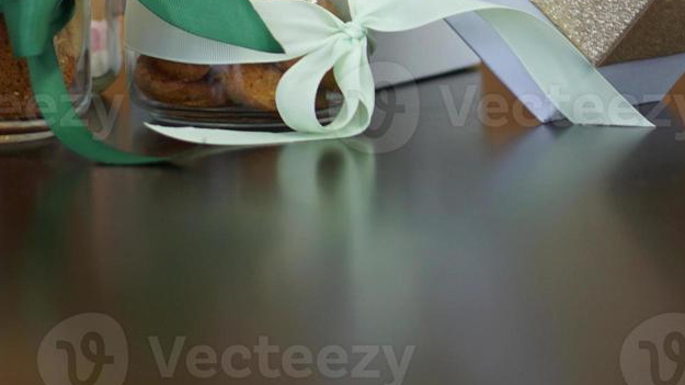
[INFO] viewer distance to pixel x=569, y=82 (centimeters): 100
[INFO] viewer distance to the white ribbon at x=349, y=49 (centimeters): 96
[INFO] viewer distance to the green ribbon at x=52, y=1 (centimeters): 92
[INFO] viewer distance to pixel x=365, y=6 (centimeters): 97
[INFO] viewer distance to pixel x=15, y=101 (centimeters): 94
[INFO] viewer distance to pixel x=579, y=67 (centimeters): 99
